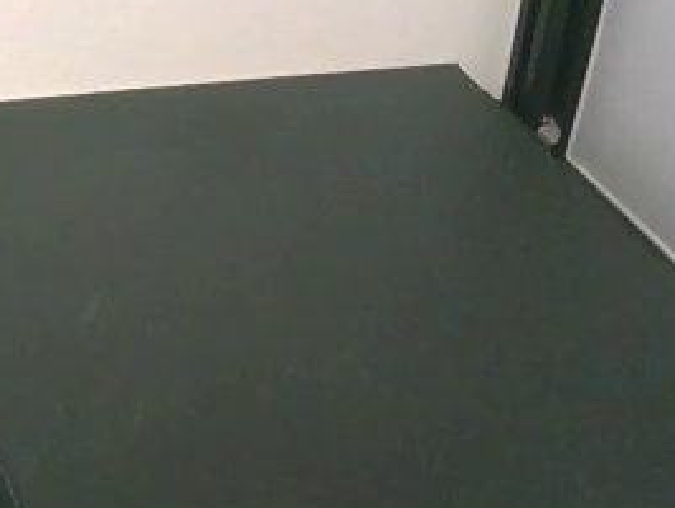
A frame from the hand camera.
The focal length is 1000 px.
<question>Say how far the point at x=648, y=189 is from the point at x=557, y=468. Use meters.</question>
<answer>0.234 m.</answer>
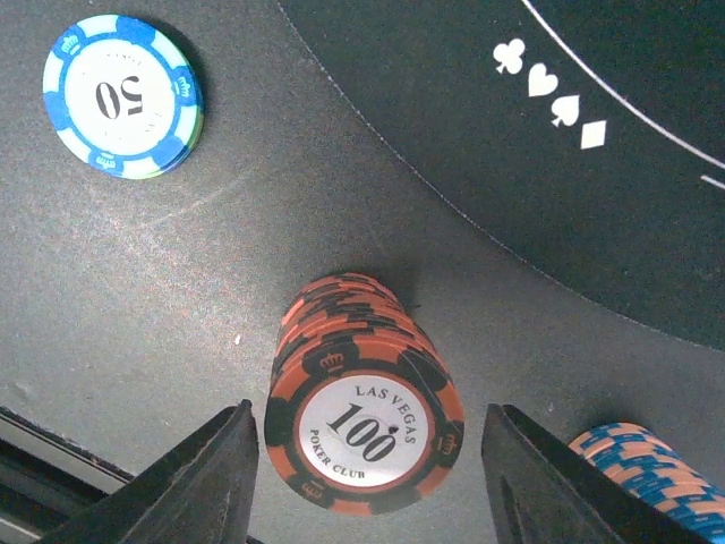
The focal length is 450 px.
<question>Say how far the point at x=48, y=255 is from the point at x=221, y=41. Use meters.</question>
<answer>0.082 m.</answer>
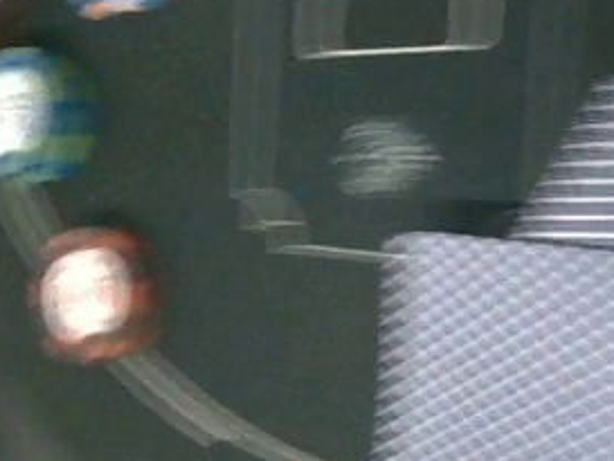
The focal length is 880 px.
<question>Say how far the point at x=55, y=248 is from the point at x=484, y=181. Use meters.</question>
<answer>0.142 m.</answer>
